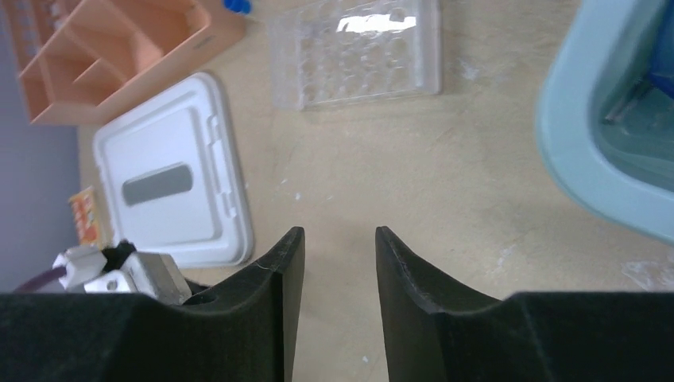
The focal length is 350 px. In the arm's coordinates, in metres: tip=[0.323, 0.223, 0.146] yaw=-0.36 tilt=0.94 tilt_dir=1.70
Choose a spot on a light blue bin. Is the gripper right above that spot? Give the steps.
Light blue bin: at (610, 161)
Spot straight below the gripper: (436, 200)
Offset right in the image: about 0.092 m
Offset up in the image: about 0.031 m
Image right, in the arm's axes = (cos(yaw), sin(yaw)) = (cos(-0.36), sin(-0.36)) = (0.936, -0.352)
Image up, in the arm's axes = (-sin(yaw), cos(yaw)) = (0.352, 0.936)
Move = offset right * image right + offset up * image up = 0.092 * (0.936, -0.352) + 0.031 * (0.352, 0.936) = (0.097, -0.003) m
New position = tip + move = (0.323, 0.223) + (0.097, -0.003) = (0.420, 0.220) m
Length of the move = sqrt(0.097^2 + (-0.003)^2) = 0.097 m
Lined up (within 0.02 m)? 0.097 >= 0.02, so no
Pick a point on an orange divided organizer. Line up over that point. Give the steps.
Orange divided organizer: at (104, 51)
Spot straight below the gripper: (436, 200)
Offset right in the image: about -0.360 m
Offset up in the image: about 0.153 m
Image right, in the arm's axes = (cos(yaw), sin(yaw)) = (cos(-0.36), sin(-0.36)) = (0.936, -0.352)
Image up, in the arm's axes = (-sin(yaw), cos(yaw)) = (0.352, 0.936)
Move = offset right * image right + offset up * image up = -0.360 * (0.936, -0.352) + 0.153 * (0.352, 0.936) = (-0.283, 0.270) m
New position = tip + move = (0.323, 0.223) + (-0.283, 0.270) = (0.040, 0.493) m
Length of the move = sqrt((-0.283)^2 + 0.270^2) = 0.391 m
Already lined up (within 0.02 m)? 0.391 >= 0.02, so no
